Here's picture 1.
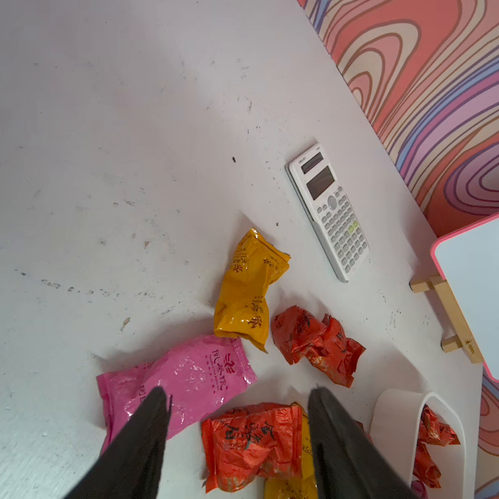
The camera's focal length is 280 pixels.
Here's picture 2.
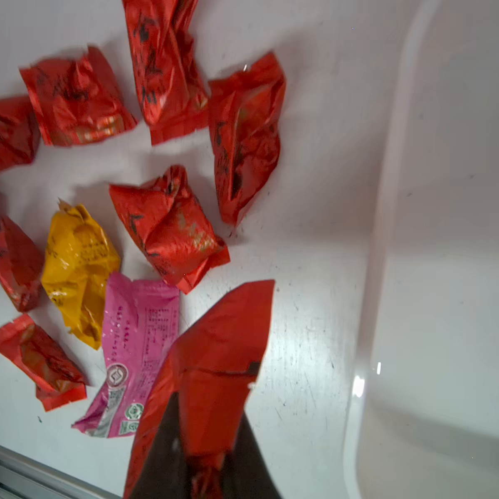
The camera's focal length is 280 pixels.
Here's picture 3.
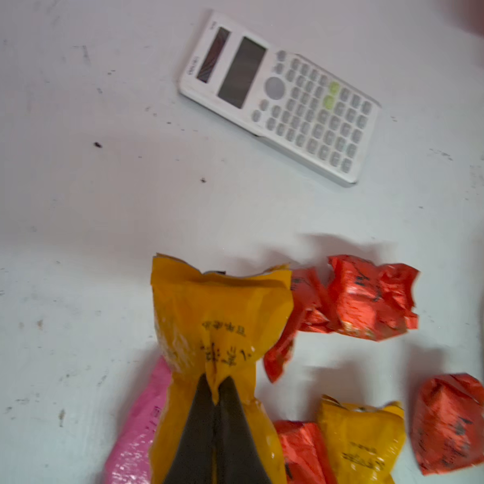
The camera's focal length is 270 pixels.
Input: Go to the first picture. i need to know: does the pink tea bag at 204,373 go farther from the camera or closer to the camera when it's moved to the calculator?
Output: farther
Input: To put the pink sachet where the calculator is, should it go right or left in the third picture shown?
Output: right
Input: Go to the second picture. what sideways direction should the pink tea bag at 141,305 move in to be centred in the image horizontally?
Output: right
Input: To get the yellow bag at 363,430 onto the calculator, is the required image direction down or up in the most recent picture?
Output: up
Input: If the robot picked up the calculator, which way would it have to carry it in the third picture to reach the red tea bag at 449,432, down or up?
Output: down
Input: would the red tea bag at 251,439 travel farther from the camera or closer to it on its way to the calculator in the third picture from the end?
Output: farther
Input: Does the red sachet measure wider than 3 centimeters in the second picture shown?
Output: yes
